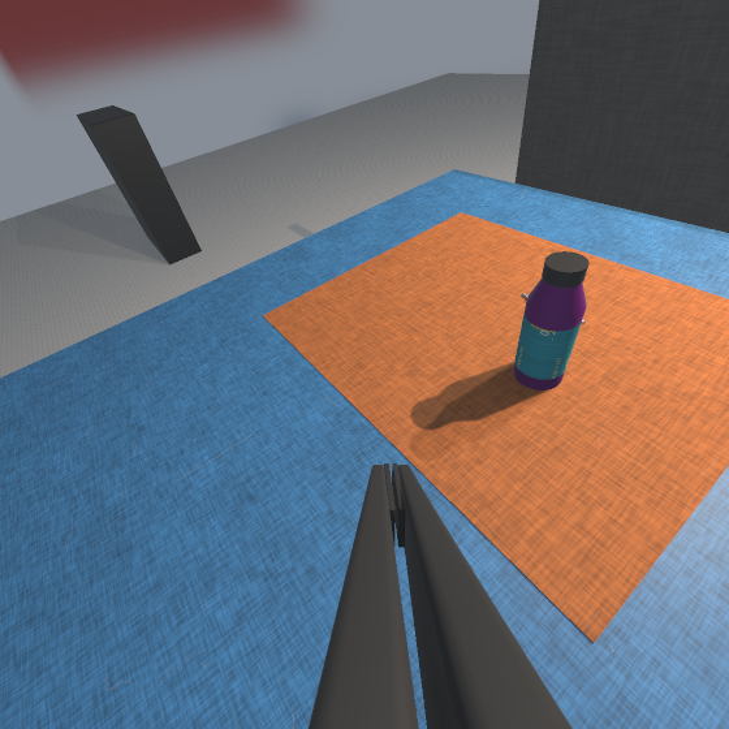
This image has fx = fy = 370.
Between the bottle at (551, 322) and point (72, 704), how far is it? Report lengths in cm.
42

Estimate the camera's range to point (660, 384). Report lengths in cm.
34

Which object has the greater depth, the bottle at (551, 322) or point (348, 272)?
point (348, 272)

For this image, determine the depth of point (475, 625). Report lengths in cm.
6

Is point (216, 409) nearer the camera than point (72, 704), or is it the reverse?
point (72, 704)

